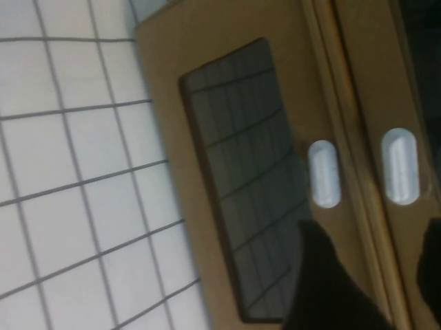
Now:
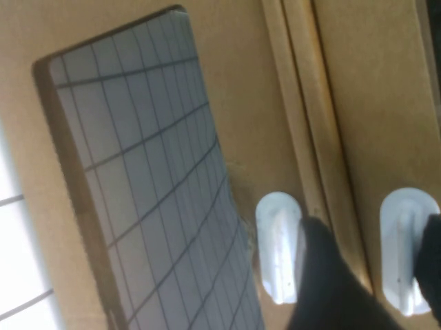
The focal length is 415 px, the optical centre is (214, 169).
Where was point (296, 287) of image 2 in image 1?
on the gripper
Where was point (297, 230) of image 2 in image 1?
[333, 161]
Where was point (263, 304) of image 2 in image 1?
[315, 212]
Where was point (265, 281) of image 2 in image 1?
[315, 195]
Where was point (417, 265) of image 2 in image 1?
on the gripper
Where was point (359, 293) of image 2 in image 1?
on the gripper
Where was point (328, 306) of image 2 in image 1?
on the gripper
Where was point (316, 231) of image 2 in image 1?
on the gripper
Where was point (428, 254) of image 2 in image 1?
on the gripper
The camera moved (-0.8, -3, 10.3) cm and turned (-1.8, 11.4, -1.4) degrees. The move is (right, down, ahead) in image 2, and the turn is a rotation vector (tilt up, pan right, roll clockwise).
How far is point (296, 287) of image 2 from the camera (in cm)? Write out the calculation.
Match in image 1: it moves with the camera, so can't triangulate
Estimated depth ≈ 7.4 cm
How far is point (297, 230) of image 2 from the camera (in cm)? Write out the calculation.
Match in image 1: (333, 161)
Lens distortion: small
Corrected for the turn = (333, 161) rotated by (1.8, -11.4, 1.4) degrees = (248, 150)
Shift in y = 150 − 230 = -80 px
Pixels from centre = 150 − 169 = -19 px
Depth = (focal length × move down − pixels from centre × move ahead) / shift = (415 × (-3) − (-19) × 10.3) / (-80) = (-1245 − (-195.7)) / (-80) = -1049.3 / (-80) = 13.1 cm
